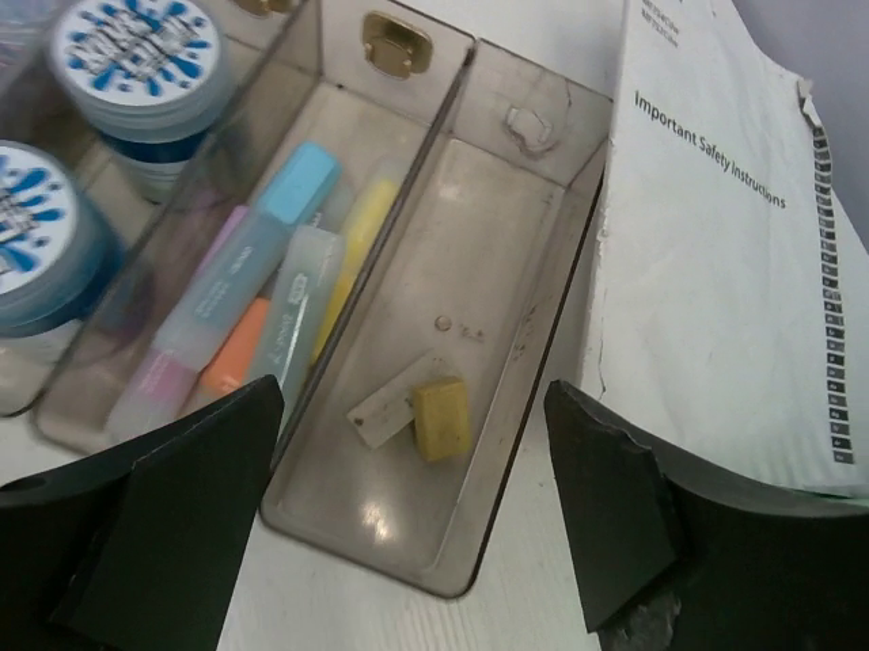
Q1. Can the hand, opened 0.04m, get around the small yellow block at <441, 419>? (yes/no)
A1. Yes.

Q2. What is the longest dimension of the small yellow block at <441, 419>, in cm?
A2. 4

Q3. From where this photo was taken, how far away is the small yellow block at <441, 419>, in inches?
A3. 9

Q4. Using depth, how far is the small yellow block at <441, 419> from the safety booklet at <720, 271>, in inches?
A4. 6

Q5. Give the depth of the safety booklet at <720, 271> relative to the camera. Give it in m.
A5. 0.26

